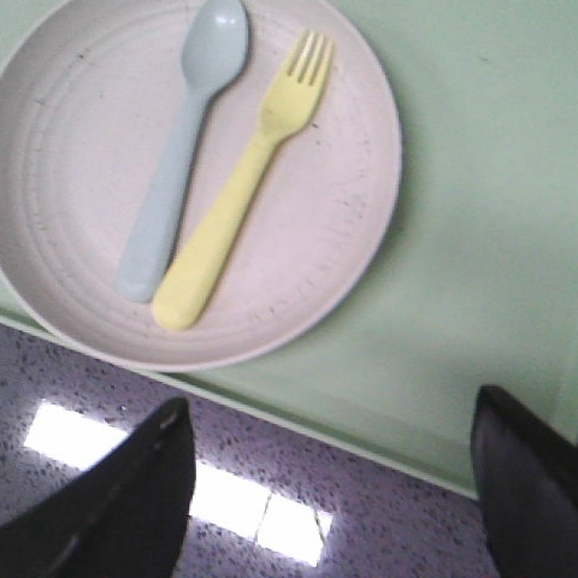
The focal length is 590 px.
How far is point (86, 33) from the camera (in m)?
0.304
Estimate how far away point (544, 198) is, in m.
0.289
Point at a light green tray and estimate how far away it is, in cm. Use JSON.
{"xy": [528, 96], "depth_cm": 30.0}
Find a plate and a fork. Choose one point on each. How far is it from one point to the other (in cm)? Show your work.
Plate: at (83, 102), depth ≈ 30.5 cm
Fork: at (292, 99), depth ≈ 29.9 cm
Offset in the image plane ≈ 10.7 cm
Depth offset = 30.5 - 29.9 = 0.6 cm
Total distance = √(offset in the image plane² + depth offset²) = √(10.7² + 0.6²) = 10.7 cm
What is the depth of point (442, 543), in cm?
26.2
